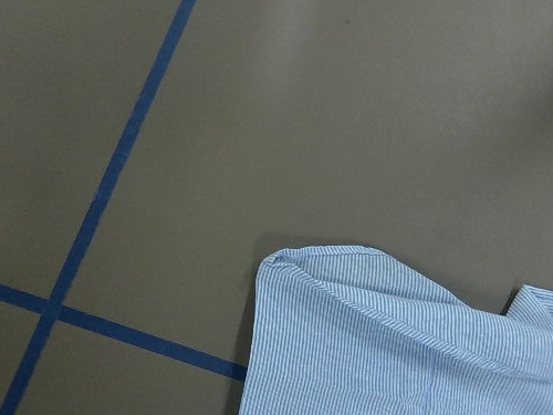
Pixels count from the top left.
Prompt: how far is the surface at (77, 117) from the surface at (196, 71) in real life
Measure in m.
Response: roughly 0.091 m

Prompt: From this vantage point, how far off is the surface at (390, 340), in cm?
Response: roughly 37.4 cm

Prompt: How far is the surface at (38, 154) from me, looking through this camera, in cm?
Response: roughly 35.7 cm

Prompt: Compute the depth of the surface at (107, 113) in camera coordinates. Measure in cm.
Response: roughly 37.1 cm

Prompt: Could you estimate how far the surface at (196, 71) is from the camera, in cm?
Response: roughly 39.0 cm

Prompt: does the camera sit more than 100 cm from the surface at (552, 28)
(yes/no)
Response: no

